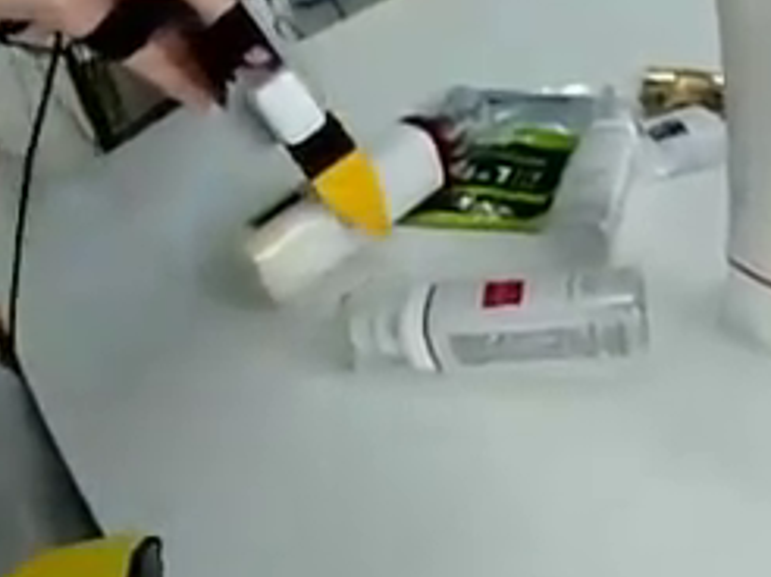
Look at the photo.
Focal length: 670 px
Which lateral direction should the white bottle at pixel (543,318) be displaced in so that it is horizontally centred in the frame, the camera remaining stationary? Format: JSON
Answer: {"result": "left"}
Given a 0.7 in finger opening, is the white bottle too wide? Format: JSON
Answer: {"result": true}
